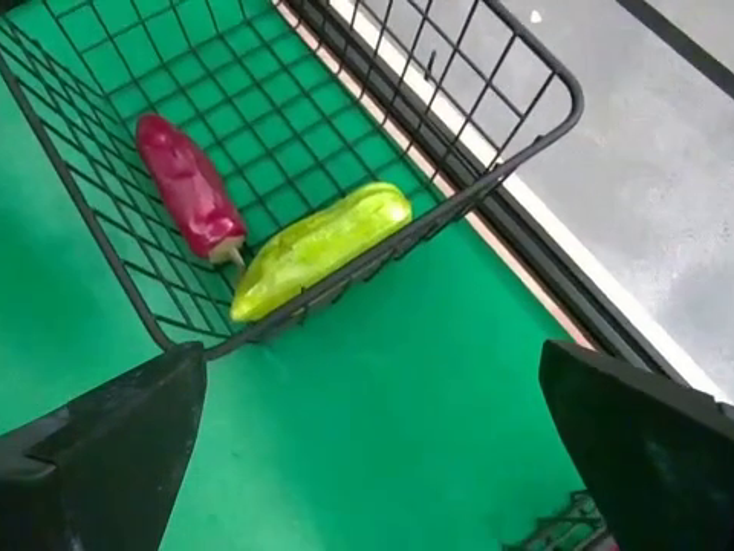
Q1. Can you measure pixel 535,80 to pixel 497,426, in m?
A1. About 1.294 m

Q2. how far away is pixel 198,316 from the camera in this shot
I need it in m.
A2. About 0.323 m

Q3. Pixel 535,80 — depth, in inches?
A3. About 54.4 in

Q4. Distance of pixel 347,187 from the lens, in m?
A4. About 0.360 m

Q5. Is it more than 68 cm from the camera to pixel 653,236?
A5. Yes

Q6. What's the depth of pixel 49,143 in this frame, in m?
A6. About 0.221 m

